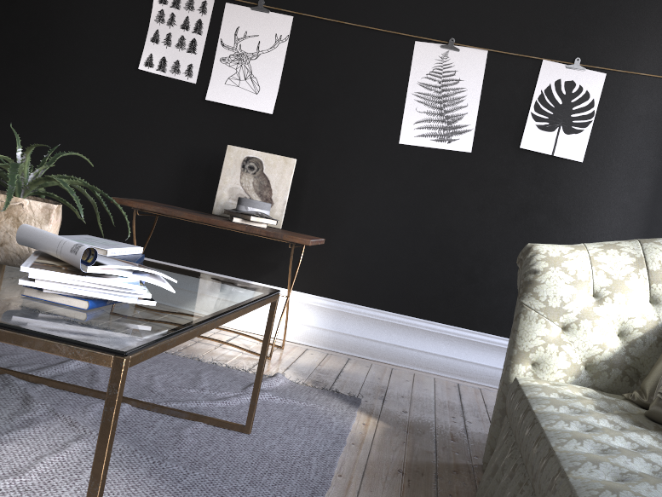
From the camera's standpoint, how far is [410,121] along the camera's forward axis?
4.84 m

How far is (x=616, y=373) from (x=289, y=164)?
8.07ft

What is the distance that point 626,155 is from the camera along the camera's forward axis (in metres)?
4.67

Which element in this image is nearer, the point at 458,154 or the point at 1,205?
the point at 1,205

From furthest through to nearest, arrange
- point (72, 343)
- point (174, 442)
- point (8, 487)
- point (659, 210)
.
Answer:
1. point (659, 210)
2. point (174, 442)
3. point (8, 487)
4. point (72, 343)

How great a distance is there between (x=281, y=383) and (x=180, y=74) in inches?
92.4

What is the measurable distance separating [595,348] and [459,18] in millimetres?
2658

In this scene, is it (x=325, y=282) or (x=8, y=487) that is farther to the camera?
(x=325, y=282)

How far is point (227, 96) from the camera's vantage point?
497 cm

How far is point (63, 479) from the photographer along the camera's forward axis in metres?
2.15

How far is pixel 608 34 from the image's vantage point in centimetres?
466

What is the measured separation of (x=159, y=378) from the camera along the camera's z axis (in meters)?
3.40

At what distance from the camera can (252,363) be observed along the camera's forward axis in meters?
4.10

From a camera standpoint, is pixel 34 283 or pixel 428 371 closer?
pixel 34 283

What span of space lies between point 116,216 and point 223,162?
0.93m

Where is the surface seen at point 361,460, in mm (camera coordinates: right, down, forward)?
(116, 800, 2836)

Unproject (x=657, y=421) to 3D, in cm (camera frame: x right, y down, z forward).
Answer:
(104, 55, 236)

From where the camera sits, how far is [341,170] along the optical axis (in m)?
4.91

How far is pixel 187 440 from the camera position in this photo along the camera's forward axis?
105 inches

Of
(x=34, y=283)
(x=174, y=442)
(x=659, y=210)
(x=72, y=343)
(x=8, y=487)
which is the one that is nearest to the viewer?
(x=72, y=343)

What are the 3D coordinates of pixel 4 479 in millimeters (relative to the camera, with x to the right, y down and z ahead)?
(-877, 622, 2070)

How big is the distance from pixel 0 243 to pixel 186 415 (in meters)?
1.09

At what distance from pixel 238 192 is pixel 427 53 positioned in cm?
149
